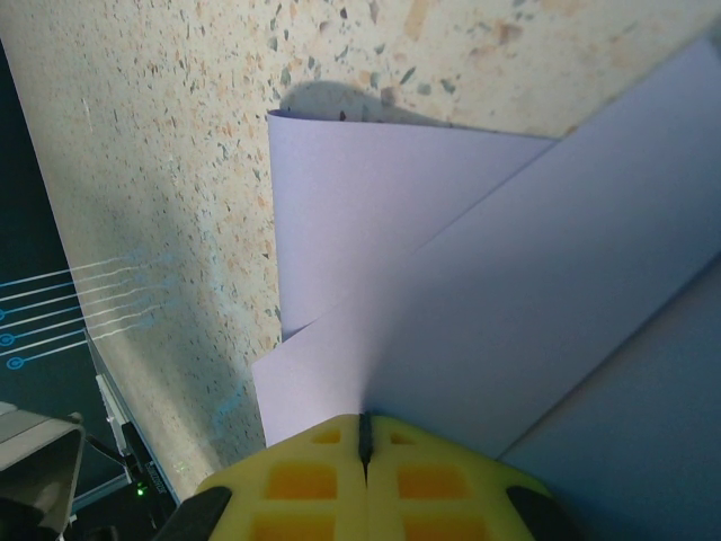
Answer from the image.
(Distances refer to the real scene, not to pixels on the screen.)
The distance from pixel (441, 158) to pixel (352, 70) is 0.02 m.
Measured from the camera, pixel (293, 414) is 0.13 m away.
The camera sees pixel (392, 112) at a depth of 0.07 m.
